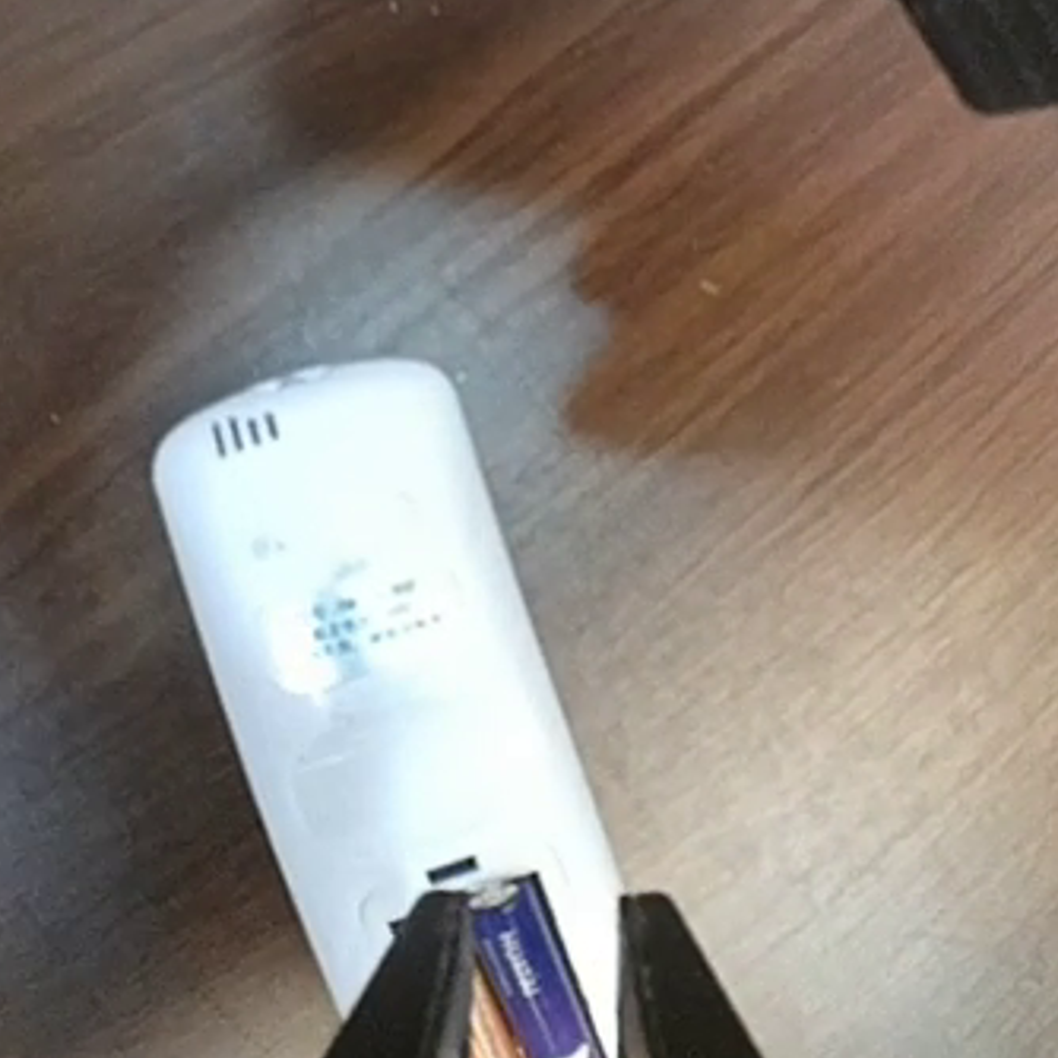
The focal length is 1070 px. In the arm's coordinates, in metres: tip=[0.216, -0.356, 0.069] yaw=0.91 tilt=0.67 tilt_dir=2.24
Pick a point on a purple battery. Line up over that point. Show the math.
Purple battery: at (524, 961)
Going straight down, the gripper lands at: (488, 850)
Gap right in the image ≈ 0.005 m
Gap up in the image ≈ -0.016 m
Image right, in the arm's axes = (cos(yaw), sin(yaw)) = (cos(0.91), sin(0.91)) = (0.614, 0.790)
Image up, in the arm's axes = (-sin(yaw), cos(yaw)) = (-0.790, 0.614)
Move = gap right × image right + gap up × image up = 0.005 × (0.614, 0.790) + (-0.016) × (-0.790, 0.614) = (0.016, -0.006) m
New position = tip + move = (0.216, -0.356) + (0.016, -0.006) = (0.232, -0.362) m
Distance to move = √(0.016² + (-0.006)²) = 0.017 m
Already lined up (within 0.02 m)? 0.017 < 0.02, so yes
